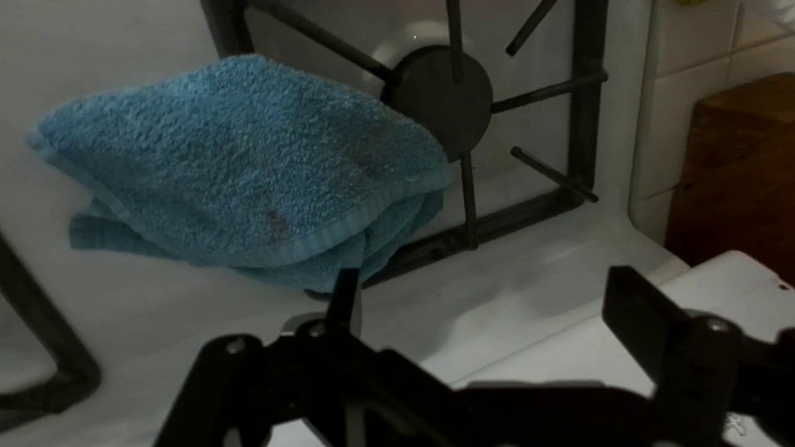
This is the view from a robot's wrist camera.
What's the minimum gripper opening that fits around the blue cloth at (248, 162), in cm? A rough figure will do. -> 13
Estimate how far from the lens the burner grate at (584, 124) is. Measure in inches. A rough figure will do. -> 15
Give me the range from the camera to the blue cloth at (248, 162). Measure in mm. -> 240
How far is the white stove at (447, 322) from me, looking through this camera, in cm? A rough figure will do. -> 40
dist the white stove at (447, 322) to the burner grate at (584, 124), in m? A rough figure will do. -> 0.20
